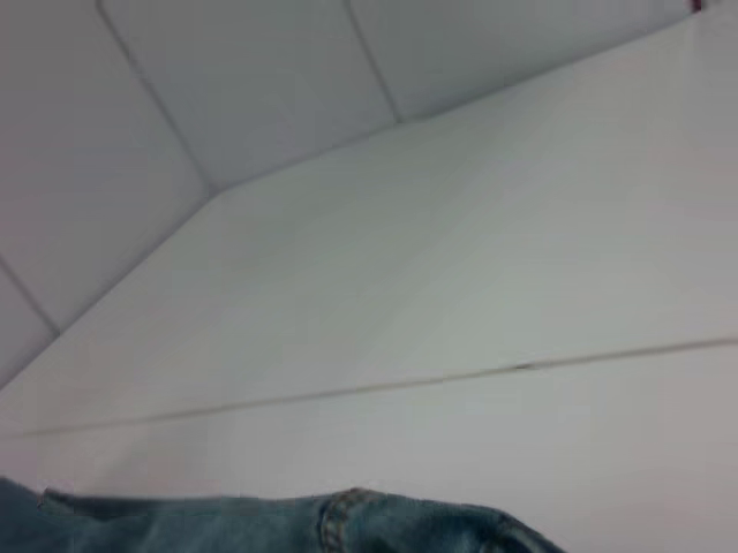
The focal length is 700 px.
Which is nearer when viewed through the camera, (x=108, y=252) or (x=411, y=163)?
(x=411, y=163)

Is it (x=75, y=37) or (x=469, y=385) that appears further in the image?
(x=75, y=37)

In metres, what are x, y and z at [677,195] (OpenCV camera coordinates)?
(0.204, -0.056, 0.477)

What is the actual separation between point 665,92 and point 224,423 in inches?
19.01

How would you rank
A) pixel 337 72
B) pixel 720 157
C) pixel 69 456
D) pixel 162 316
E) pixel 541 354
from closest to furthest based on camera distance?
pixel 541 354 < pixel 720 157 < pixel 69 456 < pixel 162 316 < pixel 337 72

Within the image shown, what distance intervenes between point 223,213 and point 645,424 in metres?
0.869

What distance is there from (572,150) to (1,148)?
69.0cm

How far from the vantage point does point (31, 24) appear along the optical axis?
924 mm

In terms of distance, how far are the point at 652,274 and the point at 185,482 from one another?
327mm

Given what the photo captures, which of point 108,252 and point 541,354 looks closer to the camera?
point 541,354

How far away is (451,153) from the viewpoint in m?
0.792

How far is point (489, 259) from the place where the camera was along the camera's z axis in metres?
0.528

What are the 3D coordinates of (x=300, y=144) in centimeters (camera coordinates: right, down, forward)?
(-11.2, -19.7, 103.0)

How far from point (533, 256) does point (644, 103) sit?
243mm

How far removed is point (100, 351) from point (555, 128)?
55.4 cm

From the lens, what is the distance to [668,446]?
302mm

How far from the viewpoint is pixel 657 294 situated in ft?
1.296

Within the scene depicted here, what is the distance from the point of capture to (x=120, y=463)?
542 millimetres

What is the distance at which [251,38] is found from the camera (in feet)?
3.132

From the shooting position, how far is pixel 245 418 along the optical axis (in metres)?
0.505

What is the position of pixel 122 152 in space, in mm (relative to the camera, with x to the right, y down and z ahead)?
(-367, -182, 1018)

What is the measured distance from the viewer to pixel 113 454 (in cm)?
56.2

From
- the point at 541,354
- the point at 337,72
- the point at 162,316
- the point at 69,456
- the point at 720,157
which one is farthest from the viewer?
the point at 337,72
